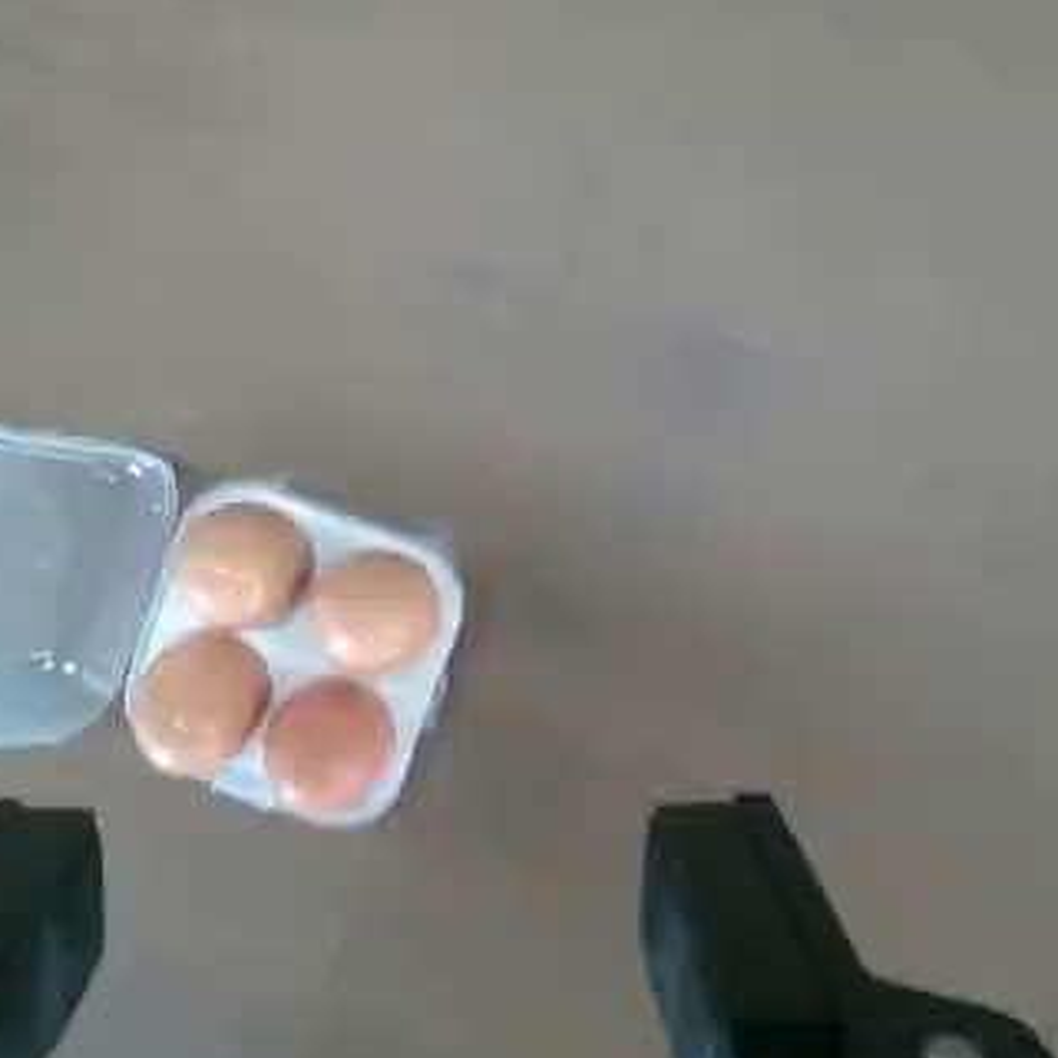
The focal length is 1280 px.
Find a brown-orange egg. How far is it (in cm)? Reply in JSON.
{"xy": [243, 557], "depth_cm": 41.3}
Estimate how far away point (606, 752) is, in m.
0.463
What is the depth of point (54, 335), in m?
0.472
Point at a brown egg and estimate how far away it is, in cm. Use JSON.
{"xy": [200, 705], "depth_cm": 42.1}
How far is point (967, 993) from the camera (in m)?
0.458
